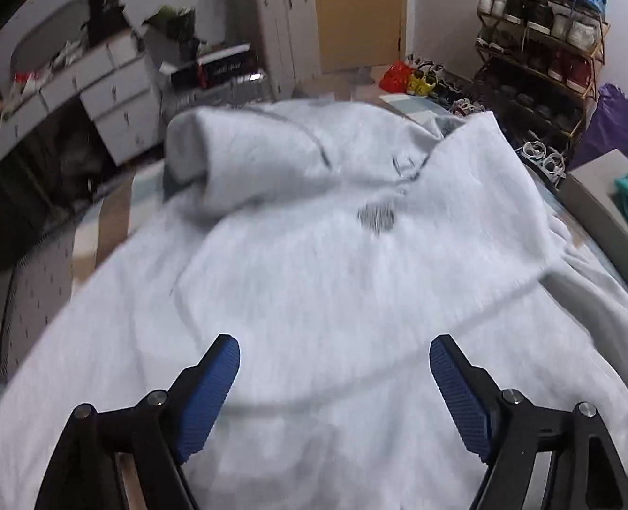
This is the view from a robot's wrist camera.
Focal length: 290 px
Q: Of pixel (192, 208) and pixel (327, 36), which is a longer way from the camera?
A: I think pixel (327, 36).
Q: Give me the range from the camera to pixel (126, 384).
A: It's 25.7 centimetres away.
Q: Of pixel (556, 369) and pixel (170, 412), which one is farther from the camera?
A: Pixel (556, 369) is the farther one.
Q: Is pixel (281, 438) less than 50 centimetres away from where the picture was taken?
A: Yep
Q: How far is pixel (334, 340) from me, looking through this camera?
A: I'd estimate 27.6 centimetres.
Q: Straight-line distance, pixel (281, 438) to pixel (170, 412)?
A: Straight line: 20.7 centimetres.
